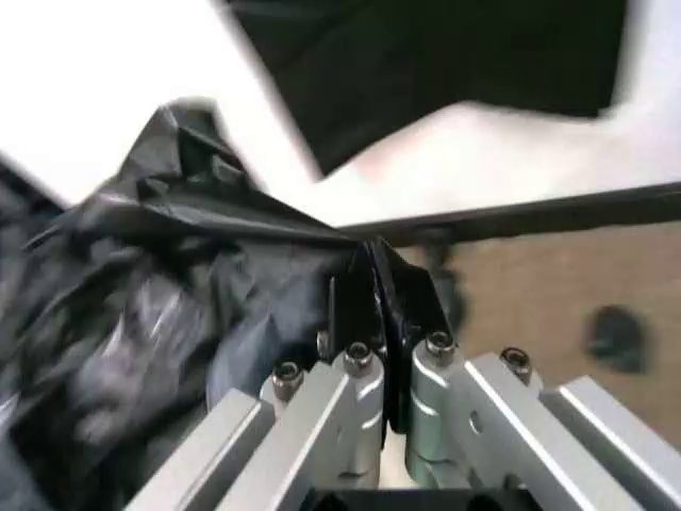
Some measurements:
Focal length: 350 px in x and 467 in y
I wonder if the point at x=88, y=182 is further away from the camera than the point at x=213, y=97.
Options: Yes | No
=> Yes
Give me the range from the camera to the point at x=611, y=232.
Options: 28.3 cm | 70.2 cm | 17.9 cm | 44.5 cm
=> 44.5 cm
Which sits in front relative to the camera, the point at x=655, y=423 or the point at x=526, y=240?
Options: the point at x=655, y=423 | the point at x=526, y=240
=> the point at x=655, y=423
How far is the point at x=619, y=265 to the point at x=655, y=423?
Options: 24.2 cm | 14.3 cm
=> 14.3 cm
